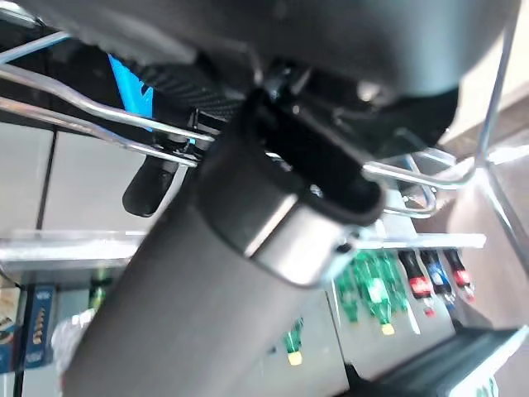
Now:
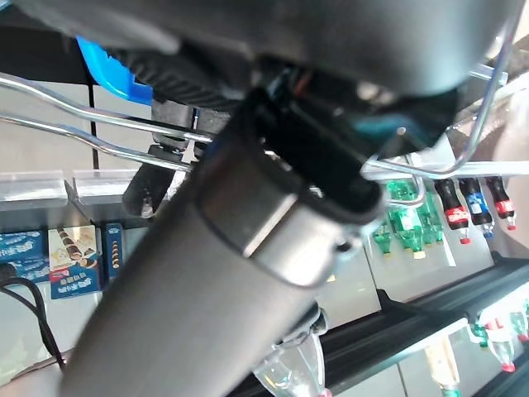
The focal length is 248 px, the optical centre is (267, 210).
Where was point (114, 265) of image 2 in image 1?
[35, 339]
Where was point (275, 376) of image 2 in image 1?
out of view
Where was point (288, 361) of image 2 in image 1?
out of view
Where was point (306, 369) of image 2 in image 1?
out of view
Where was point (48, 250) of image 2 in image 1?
out of view
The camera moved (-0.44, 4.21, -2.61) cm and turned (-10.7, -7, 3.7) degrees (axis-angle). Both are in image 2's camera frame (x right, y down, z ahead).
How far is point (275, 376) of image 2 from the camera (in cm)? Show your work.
Same point in image 1: out of view, so can't triangulate
Depth ≈ 16.9 cm
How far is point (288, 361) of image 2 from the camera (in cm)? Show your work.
Same point in image 1: out of view, so can't triangulate
Depth ≈ 16.7 cm
